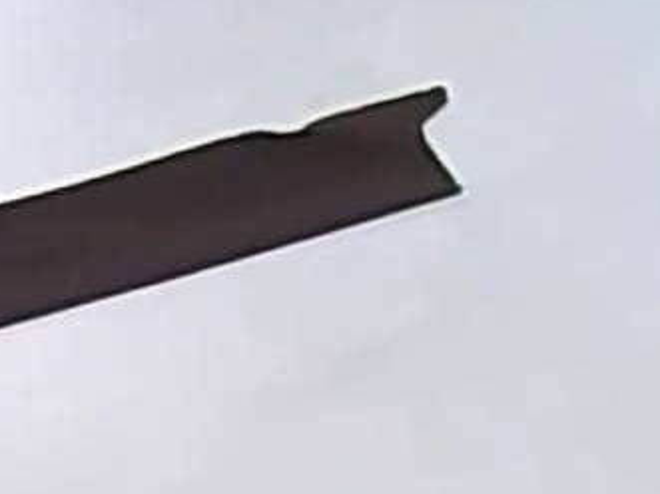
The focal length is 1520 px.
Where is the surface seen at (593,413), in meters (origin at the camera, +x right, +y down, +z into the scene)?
(0.064, 0.041, 0.380)

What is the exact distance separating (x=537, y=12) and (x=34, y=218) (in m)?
0.19

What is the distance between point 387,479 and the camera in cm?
36.6

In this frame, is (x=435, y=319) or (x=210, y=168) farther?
(x=210, y=168)

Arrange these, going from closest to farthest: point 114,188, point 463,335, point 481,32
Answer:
point 463,335, point 114,188, point 481,32

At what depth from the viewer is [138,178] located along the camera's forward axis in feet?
1.47

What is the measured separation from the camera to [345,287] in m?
0.41

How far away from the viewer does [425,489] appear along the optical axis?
14.35 inches

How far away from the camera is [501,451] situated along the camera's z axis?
1.215 feet

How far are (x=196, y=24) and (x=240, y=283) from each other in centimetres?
13.3

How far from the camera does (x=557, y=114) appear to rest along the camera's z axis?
1.577 feet

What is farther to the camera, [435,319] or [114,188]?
[114,188]

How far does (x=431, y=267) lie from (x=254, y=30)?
0.439 ft

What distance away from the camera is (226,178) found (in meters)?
0.45

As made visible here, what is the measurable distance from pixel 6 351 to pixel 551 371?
0.14 m

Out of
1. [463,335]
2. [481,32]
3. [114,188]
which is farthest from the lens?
[481,32]

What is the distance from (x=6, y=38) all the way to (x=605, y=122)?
0.20 meters

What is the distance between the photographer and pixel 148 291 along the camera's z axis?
41.1 centimetres

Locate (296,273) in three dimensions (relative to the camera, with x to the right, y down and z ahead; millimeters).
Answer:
(-9, 7, 419)

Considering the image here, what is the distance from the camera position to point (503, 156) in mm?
458

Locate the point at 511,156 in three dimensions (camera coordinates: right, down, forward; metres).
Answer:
(0.053, -0.027, 0.458)

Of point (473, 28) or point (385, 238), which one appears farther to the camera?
point (473, 28)

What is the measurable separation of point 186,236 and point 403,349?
74 mm
